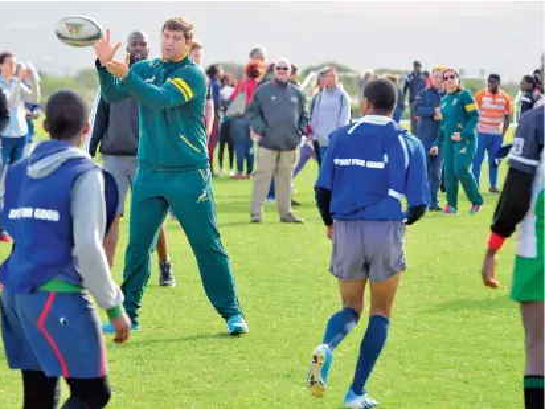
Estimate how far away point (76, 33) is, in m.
6.887
